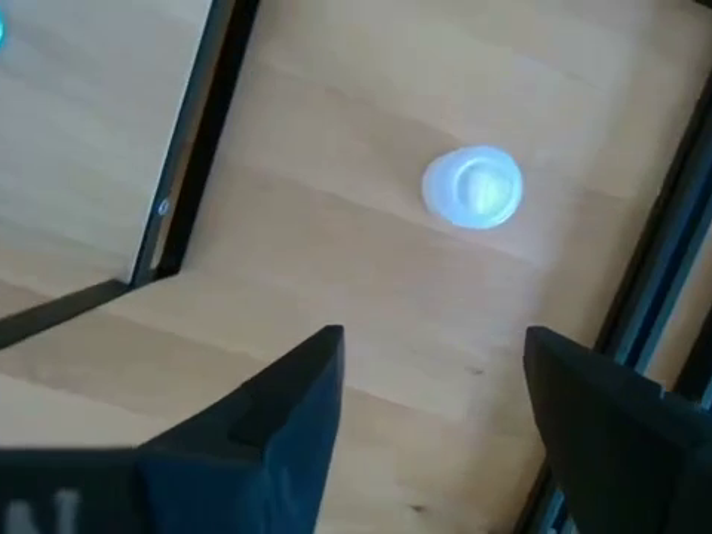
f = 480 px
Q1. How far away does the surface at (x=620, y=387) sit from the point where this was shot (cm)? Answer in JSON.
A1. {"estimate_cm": 6.9}

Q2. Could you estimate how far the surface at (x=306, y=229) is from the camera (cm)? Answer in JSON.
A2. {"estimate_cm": 24.7}

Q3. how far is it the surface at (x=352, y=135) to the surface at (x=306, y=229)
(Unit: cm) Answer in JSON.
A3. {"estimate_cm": 5.2}

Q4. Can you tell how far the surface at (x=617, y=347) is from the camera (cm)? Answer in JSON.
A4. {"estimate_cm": 23.9}

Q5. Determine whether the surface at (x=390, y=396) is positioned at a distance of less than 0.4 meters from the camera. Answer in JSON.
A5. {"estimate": true}

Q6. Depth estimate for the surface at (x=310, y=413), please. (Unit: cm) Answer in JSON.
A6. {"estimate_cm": 7.6}

